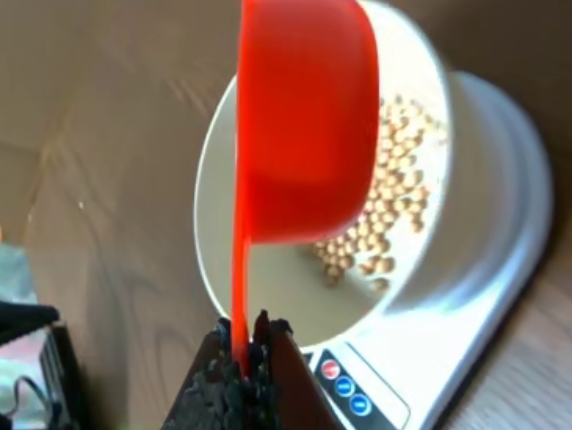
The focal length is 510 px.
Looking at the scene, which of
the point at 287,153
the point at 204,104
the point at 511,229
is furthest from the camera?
the point at 204,104

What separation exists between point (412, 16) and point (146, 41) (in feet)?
1.441

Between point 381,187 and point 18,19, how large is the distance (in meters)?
0.789

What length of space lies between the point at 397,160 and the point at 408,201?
0.023m

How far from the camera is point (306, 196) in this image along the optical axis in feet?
0.322

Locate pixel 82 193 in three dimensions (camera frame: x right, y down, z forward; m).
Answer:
(-0.315, -0.032, 0.757)

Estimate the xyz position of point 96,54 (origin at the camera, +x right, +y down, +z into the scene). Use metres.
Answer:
(-0.322, -0.273, 0.823)

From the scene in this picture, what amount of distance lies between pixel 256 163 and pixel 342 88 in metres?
0.022

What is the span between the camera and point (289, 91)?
95 millimetres

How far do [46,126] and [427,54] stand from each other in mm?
875

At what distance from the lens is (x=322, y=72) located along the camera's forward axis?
0.097 metres

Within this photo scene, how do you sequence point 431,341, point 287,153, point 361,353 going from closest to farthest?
point 287,153, point 431,341, point 361,353

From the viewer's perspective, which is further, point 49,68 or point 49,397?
point 49,68

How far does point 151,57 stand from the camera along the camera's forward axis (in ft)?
2.112

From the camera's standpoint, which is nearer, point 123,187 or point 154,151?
point 154,151

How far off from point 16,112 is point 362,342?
0.818m

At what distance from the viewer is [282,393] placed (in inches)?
2.71

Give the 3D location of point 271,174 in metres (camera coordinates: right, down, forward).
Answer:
(-0.003, -0.007, 0.094)

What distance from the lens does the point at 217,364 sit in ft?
0.277

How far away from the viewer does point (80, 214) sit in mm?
742

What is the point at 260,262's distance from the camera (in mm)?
305

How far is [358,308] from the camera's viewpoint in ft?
0.899
